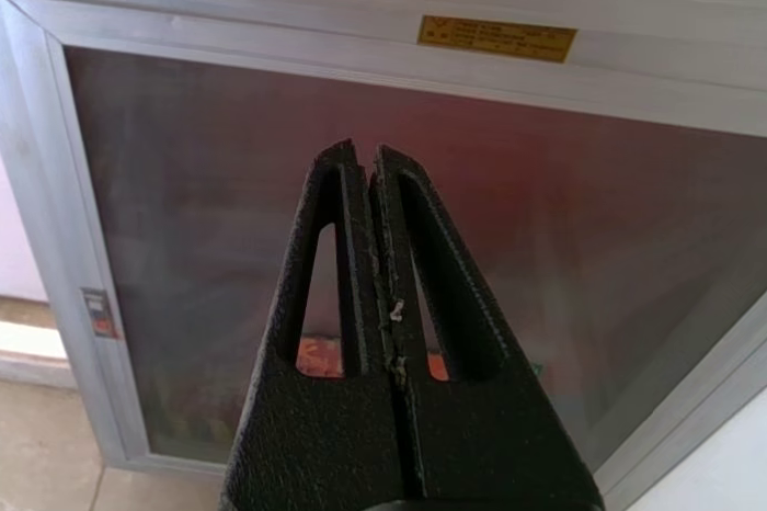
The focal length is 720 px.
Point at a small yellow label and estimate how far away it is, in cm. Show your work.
Pixel: (518, 40)
Edge pixels: (420, 31), (570, 46)
Size in the image = sqrt((570 - 420)^2 + (46 - 31)^2) = 151 px
Physical size: about 8.7 cm
Depth = focal length * physical size / size in the image = 720 * 8.7 / 151 = 41.5 cm
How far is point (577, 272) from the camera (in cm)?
56.1
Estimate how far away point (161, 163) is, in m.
0.54
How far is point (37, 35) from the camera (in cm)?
46.7
